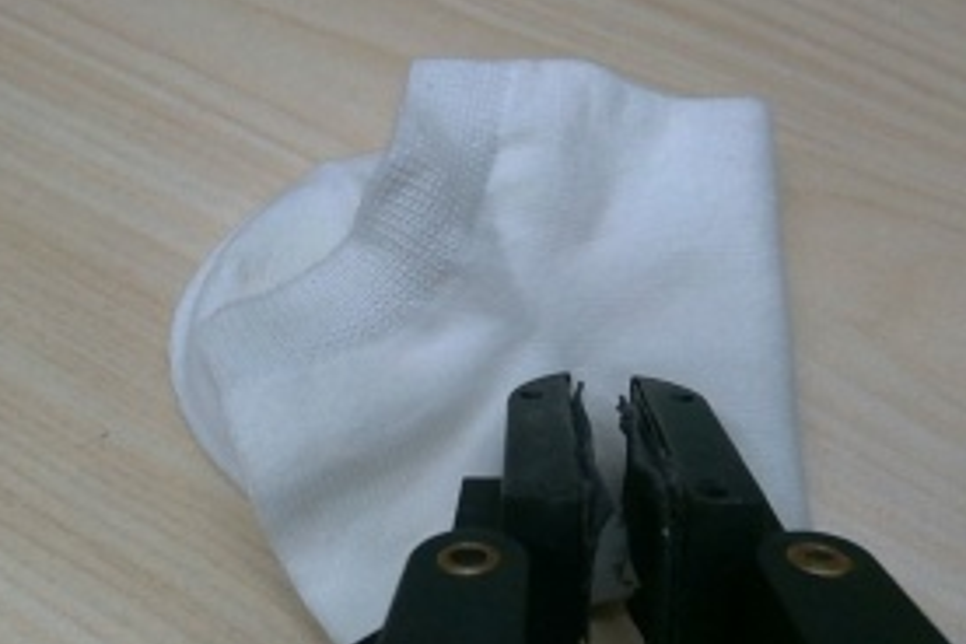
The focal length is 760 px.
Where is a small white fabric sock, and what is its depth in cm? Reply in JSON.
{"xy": [547, 243], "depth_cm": 10.3}
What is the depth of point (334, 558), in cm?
9.2
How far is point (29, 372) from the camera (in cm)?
12.1
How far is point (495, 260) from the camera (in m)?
0.101
